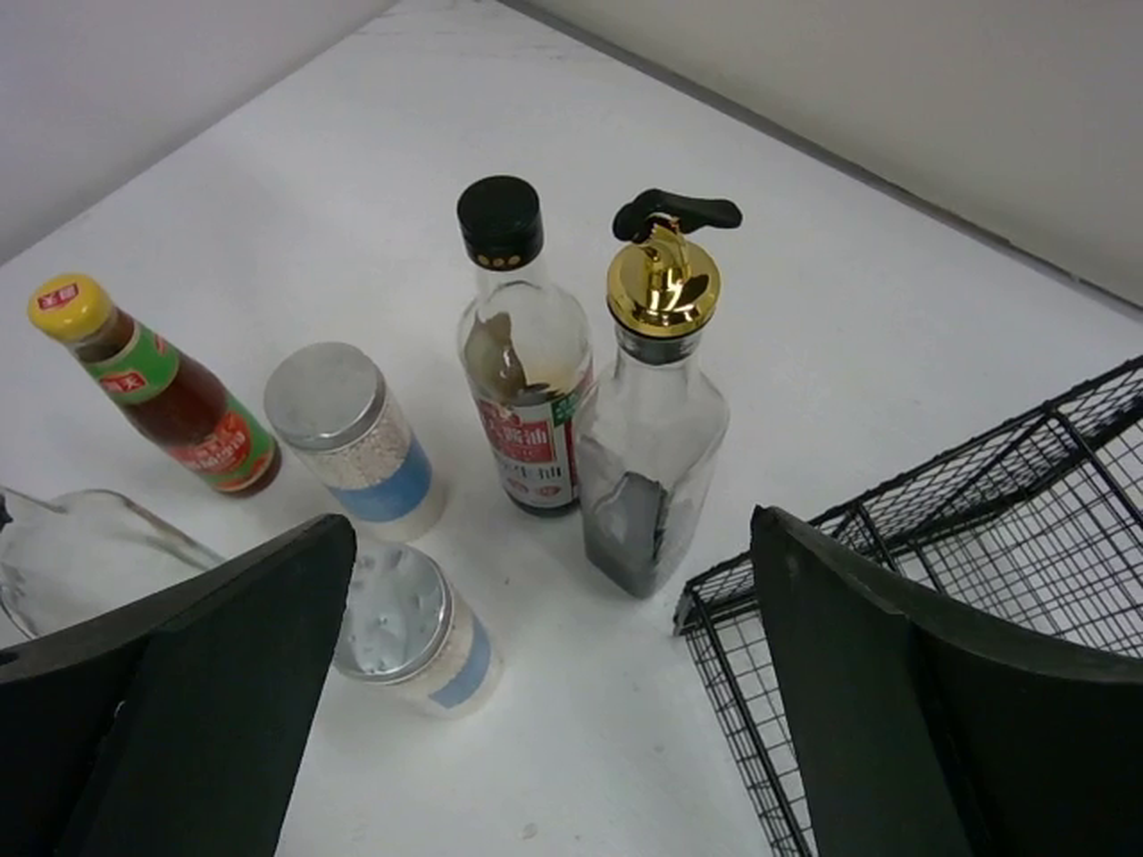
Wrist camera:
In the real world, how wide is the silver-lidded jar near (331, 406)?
0.054 meters
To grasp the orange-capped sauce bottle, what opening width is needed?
0.045 meters
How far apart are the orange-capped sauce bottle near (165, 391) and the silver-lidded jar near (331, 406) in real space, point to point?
0.108 meters
